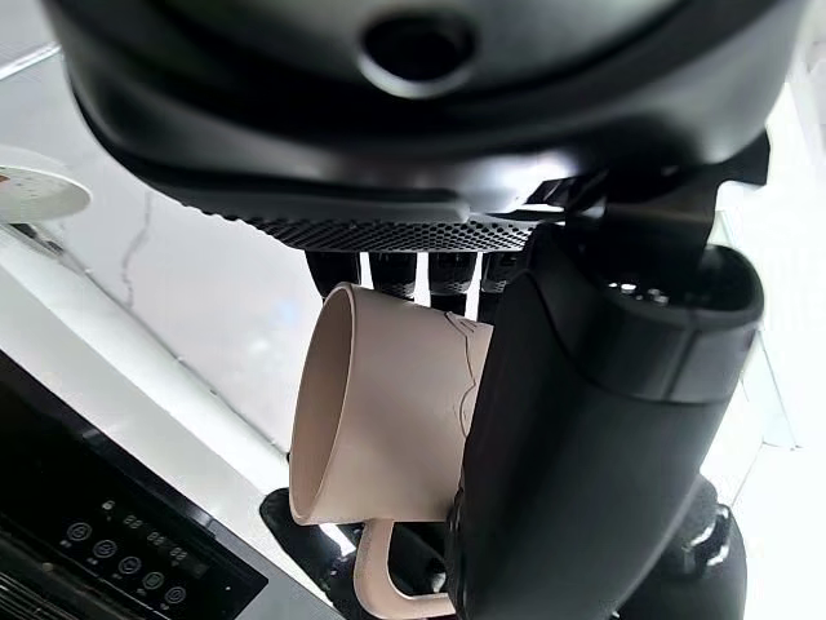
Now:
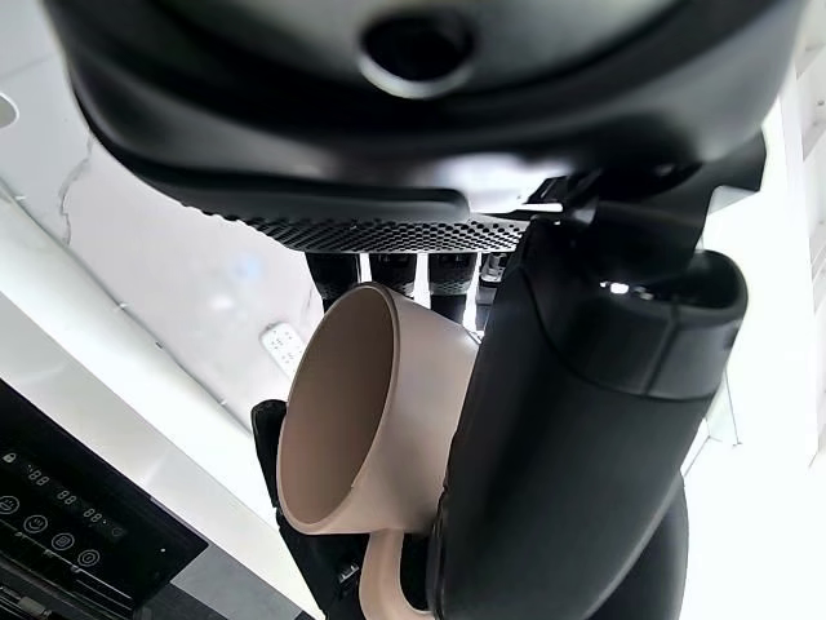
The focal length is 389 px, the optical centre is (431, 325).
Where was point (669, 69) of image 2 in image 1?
on the gripper
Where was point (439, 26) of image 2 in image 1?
on the gripper
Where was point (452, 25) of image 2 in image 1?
on the gripper
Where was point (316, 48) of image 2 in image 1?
on the gripper
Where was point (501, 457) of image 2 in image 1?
on the gripper
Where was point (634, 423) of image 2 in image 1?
on the gripper
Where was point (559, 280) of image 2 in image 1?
on the gripper
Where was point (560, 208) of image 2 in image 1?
on the gripper
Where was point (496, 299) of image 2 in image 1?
on the gripper
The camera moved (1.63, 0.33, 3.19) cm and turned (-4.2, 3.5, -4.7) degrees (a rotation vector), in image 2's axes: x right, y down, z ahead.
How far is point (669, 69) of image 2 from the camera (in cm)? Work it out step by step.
Match in image 1: it moves with the camera, so can't triangulate
Estimated depth ≈ 4.4 cm
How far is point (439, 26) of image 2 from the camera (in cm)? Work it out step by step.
Match in image 1: it moves with the camera, so can't triangulate
Estimated depth ≈ 4.4 cm
